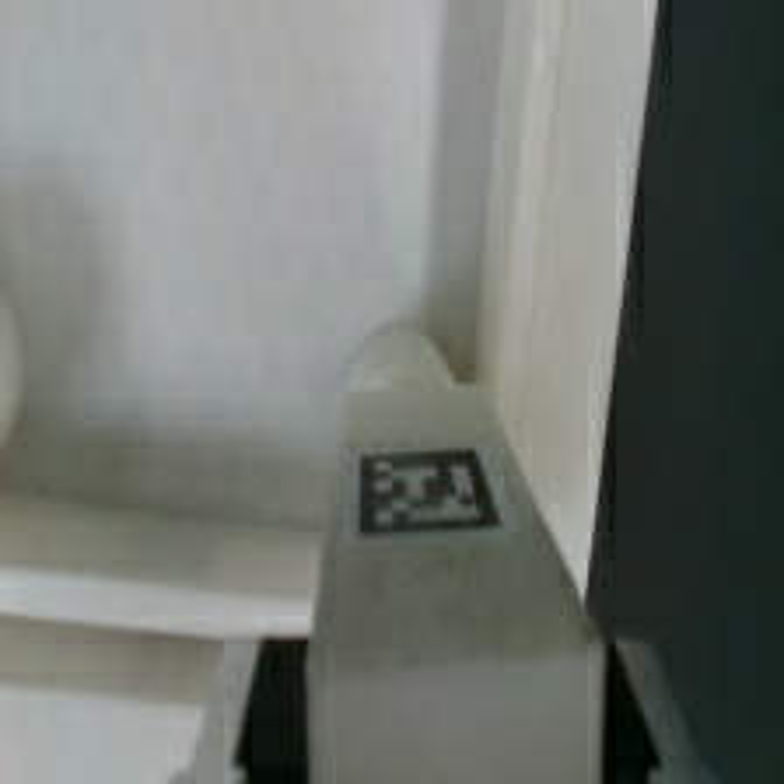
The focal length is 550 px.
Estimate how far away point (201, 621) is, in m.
0.13
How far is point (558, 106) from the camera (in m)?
0.12
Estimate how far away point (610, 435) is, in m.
0.16
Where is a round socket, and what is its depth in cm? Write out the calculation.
Position in the image: (411, 358)
Endpoints: (356, 361), (443, 353)
Apparent span = √((443 − 356)² + (361 − 353)²) = 87 px
Real span ≈ 2.3 cm
Distance from the camera = focal length × real span ÷ apparent span = 550 × 2.3 ÷ 87 = 14.5 cm
